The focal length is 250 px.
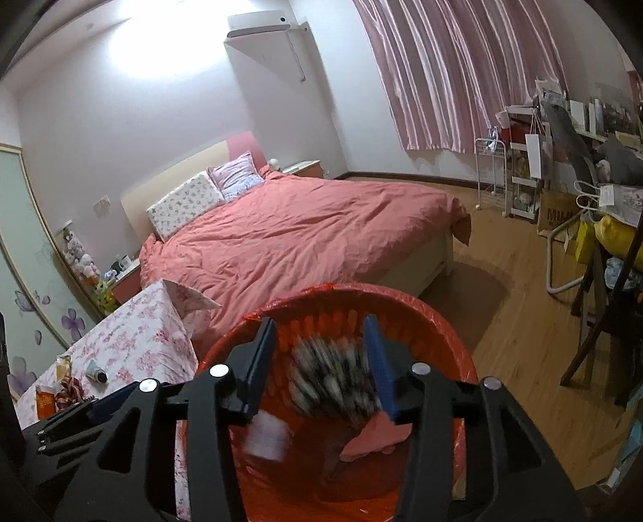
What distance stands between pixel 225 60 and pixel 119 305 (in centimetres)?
257.5

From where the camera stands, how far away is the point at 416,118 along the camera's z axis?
1.88 metres

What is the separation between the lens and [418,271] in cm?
96.1

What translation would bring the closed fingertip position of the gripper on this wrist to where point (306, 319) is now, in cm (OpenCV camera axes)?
(-2.0, 3.5, 16.1)

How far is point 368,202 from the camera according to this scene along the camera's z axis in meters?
1.04

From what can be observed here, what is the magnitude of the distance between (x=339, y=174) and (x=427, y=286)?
2279mm

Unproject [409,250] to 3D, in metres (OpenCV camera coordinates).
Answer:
(0.295, -0.032, 0.803)

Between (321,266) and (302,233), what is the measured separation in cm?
31.4

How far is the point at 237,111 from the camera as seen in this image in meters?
2.05

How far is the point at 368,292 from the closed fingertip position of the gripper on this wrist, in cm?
13.5

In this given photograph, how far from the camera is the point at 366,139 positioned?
254.1cm

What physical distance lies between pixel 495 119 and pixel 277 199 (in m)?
1.73

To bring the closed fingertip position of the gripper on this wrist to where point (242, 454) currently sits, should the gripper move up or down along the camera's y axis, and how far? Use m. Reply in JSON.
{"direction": "down", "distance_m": 0.166}

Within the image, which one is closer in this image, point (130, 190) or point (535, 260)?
point (535, 260)

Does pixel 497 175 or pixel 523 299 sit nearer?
pixel 523 299

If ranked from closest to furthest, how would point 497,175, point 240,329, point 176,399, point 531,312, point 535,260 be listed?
point 176,399 → point 240,329 → point 531,312 → point 535,260 → point 497,175

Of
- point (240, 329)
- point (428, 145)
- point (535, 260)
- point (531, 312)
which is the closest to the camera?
point (240, 329)

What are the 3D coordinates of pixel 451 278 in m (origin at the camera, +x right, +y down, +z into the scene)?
(0.647, 0.093, 1.118)

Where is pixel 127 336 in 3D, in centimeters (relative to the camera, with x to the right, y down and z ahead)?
(-32.8, 12.9, 30.8)

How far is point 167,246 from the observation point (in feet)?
5.07

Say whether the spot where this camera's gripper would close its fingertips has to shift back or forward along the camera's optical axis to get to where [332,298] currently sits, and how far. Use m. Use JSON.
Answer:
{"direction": "forward", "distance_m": 0.150}

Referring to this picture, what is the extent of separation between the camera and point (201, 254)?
119.9 cm

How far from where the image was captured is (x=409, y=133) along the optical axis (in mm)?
2039

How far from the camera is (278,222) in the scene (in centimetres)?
123.2

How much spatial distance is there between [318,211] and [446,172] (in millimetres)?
1602

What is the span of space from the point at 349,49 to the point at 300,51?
0.66 m

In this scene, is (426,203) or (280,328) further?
(426,203)
